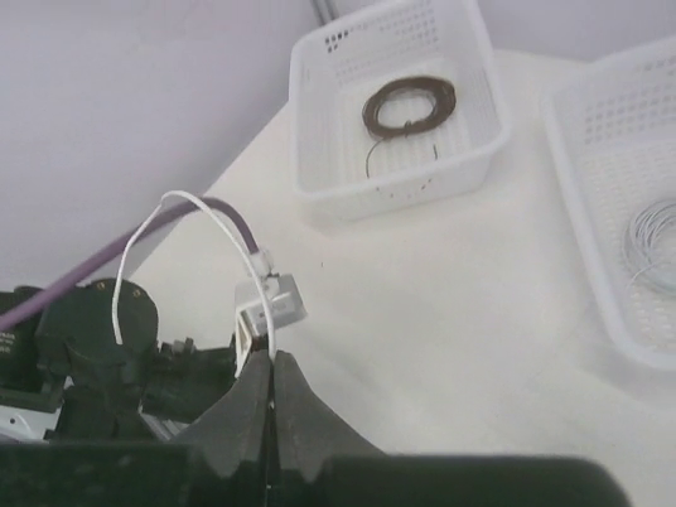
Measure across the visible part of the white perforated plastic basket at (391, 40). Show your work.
Physical size ≈ 25.9 cm
Edge pixels: (292, 129), (496, 79)
Apparent size = √((496 - 292)² + (129 - 79)²) = 210 px
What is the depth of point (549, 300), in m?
0.537
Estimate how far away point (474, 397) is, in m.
0.519
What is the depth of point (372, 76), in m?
0.816
